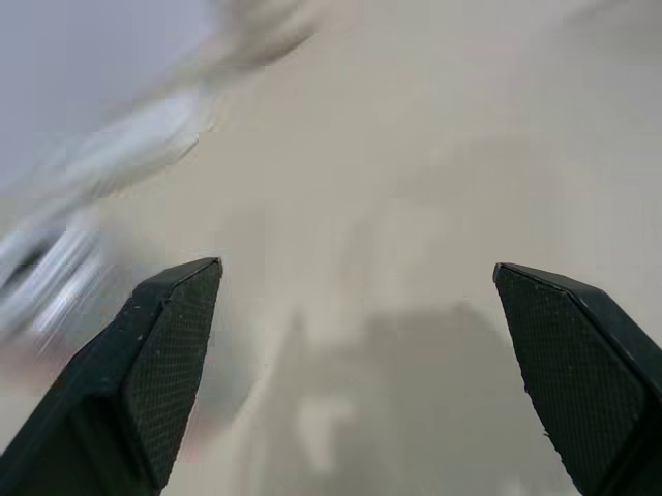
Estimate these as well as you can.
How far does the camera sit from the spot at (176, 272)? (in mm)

Somewhere near 86 millimeters.

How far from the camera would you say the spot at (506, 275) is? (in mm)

I'd estimate 98 millimeters.

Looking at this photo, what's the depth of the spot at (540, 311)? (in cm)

8.2 centimeters.

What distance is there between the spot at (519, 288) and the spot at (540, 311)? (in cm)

Looks like 0.9 centimeters.

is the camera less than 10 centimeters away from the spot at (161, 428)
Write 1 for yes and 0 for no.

1

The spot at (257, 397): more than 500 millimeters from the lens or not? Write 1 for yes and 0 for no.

0

